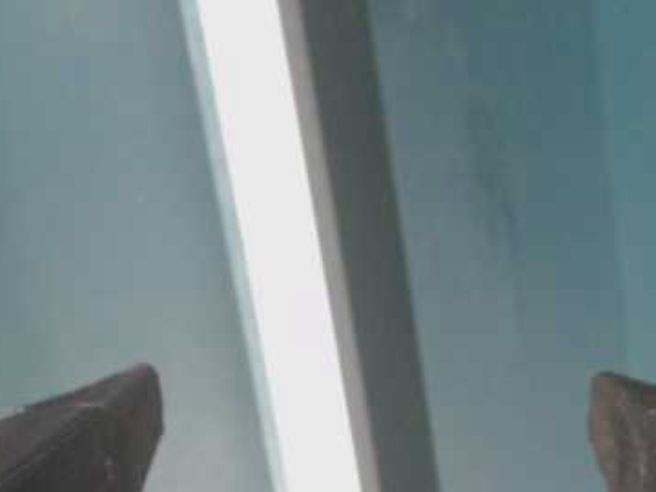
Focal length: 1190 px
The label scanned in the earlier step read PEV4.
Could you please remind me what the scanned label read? The scanned label read PEV4.
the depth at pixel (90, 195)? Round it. approximately 0.29 m
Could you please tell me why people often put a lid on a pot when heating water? A lid keeps heat and steam in, so the water boils sooner.
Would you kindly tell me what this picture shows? The picture shows a long, slightly slanted white strip running from top to bottom against blue-green surfaces, with dark gripper fingers at the lower left and right edges.
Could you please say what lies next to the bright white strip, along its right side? A narrow greyish edge and then a darker grey-green band lie next to it on the right.
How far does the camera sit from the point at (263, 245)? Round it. approximately 0.29 m
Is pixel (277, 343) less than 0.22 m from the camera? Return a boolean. false
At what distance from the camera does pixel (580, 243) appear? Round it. approximately 0.28 m
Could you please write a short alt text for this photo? A blurry close-up from a gripper camera of a bright white strip and blue-green surfaces.
